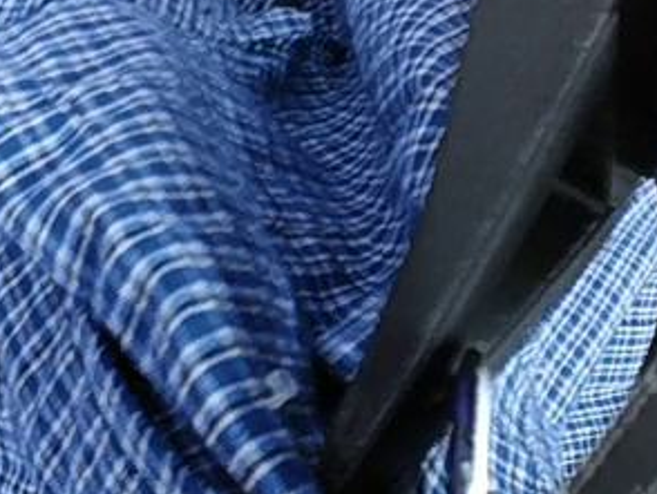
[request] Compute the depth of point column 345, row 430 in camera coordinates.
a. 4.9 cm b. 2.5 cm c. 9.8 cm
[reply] c
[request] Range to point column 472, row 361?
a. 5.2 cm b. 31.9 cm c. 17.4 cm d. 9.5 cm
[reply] d
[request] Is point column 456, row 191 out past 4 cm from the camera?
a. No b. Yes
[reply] b
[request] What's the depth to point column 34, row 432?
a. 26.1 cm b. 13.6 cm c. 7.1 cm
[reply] b
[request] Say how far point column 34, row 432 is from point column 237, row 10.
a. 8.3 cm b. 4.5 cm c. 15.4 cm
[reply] c
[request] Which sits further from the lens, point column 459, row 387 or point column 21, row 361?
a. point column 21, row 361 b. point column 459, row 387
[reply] a
